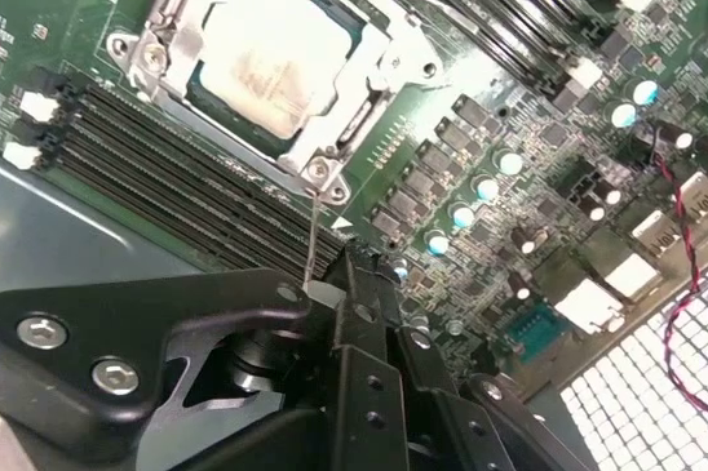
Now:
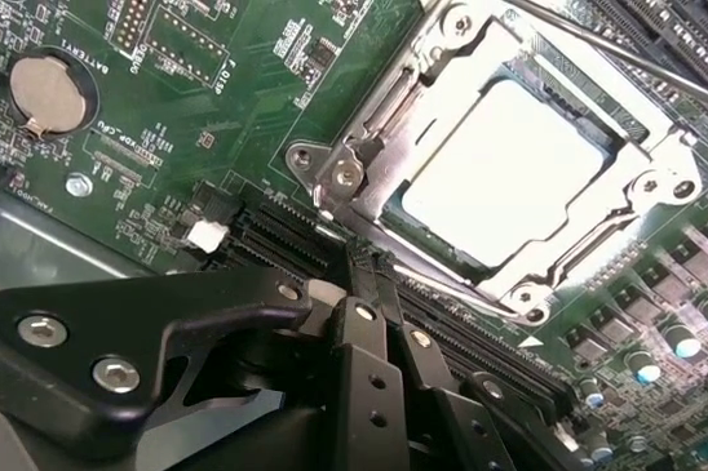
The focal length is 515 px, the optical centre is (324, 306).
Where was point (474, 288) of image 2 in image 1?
[276, 163]
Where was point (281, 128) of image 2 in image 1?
[99, 20]
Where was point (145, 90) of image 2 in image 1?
out of view
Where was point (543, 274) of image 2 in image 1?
[330, 148]
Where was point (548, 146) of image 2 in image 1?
[305, 26]
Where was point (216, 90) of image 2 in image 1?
out of view
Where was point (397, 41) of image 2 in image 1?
out of view
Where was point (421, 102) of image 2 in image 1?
out of view
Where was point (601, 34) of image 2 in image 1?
out of view
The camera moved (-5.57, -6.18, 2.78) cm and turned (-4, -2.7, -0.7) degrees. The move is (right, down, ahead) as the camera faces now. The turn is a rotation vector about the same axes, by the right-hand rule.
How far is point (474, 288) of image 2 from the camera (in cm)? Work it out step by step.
Same point in image 1: (276, 163)
Lens distortion: small
Without the rotation = (276, 163) rotated by (4, 2.7, 0.7) degrees = (302, 124)
Parallax in x = 302 − 474 = -172 px
Pixels from centre = 302 − 324 = -22 px
Depth = (focal length × move right − pixels from centre × move ahead) / parallax = (515 × (-5.57) − (-22) × 2.78) / (-172) = (-2868.55 − (-61.16)) / (-172) = -2807.39 / (-172) = 16.3 cm
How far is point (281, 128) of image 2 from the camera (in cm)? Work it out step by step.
Same point in image 1: (99, 20)
Lens distortion: small
Without the rotation = (99, 20) rotated by (4, 2.7, 0.7) degrees = (122, -25)
Parallax in x = 122 − 281 = -159 px
Pixels from centre = 122 − 324 = -202 px
Depth = (focal length × move right − pixels from centre × move ahead) / parallax = (515 × (-5.57) − (-202) × 2.78) / (-159) = (-2868.55 − (-561.56)) / (-159) = -2306.99 / (-159) = 14.5 cm
